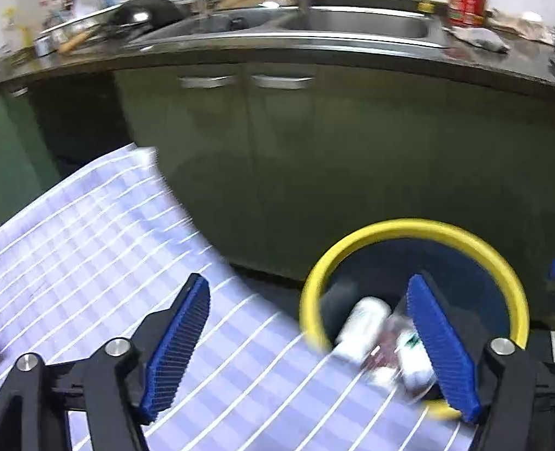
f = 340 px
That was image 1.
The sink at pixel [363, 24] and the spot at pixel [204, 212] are 71.6 cm apart.
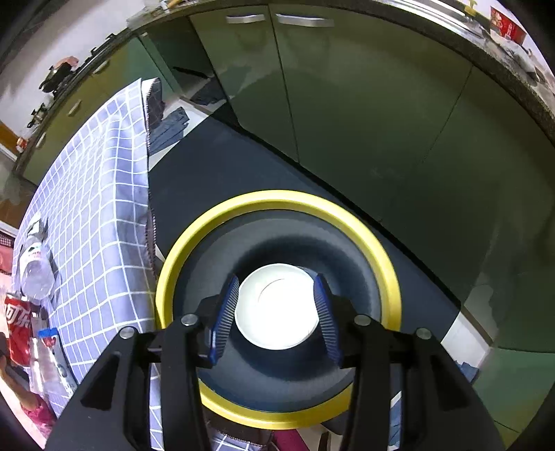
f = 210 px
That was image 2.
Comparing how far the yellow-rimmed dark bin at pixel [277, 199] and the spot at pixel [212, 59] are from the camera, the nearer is the yellow-rimmed dark bin at pixel [277, 199].
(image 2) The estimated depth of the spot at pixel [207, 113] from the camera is 125.1 cm.
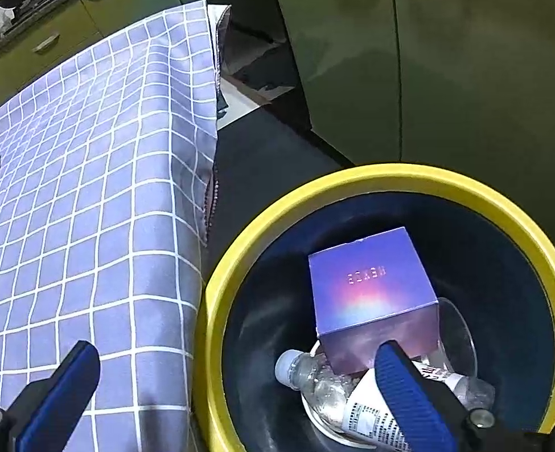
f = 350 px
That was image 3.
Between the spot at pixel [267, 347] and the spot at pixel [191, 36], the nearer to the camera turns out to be the spot at pixel [267, 347].
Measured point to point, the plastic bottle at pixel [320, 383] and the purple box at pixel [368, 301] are 8.5 cm apart.
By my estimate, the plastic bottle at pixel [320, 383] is 24.9 cm from the camera.
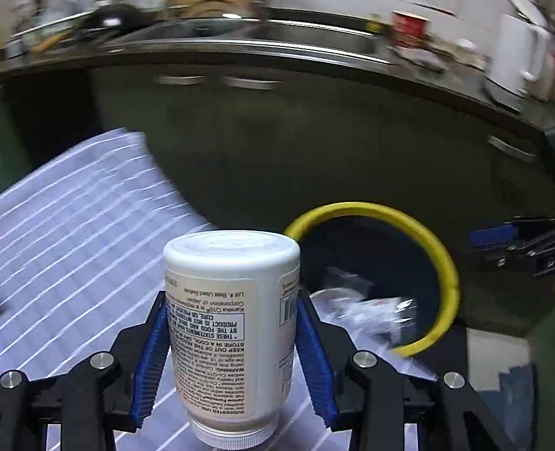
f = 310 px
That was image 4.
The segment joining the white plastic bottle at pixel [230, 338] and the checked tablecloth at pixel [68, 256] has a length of 28.6 cm.
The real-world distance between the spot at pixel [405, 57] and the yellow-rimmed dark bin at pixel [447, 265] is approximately 56.3 cm.
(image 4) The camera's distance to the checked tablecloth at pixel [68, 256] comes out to 28.1 cm.
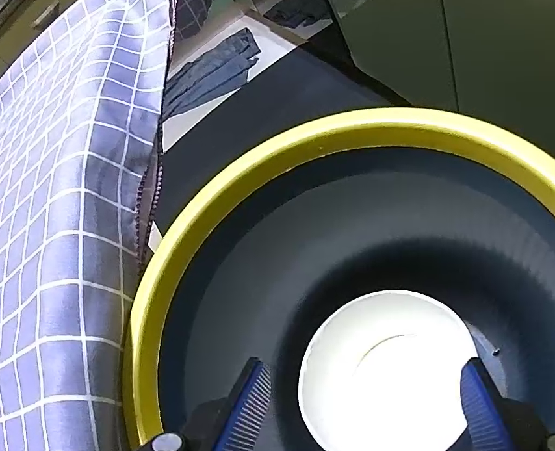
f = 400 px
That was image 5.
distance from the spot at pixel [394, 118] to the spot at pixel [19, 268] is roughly 22.2 cm
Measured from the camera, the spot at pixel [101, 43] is 29.8 cm away.
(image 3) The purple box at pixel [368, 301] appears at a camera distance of 21.4 cm.
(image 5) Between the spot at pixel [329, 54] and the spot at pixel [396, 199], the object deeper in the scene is the spot at pixel [329, 54].
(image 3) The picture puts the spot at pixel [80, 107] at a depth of 32.3 cm.
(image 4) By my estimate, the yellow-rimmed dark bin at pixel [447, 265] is 37.5 cm from the camera.
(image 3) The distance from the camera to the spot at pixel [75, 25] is 117.5 cm.
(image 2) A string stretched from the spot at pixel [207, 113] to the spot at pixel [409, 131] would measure 131.6 cm.
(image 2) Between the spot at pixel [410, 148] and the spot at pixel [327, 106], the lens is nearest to the spot at pixel [410, 148].
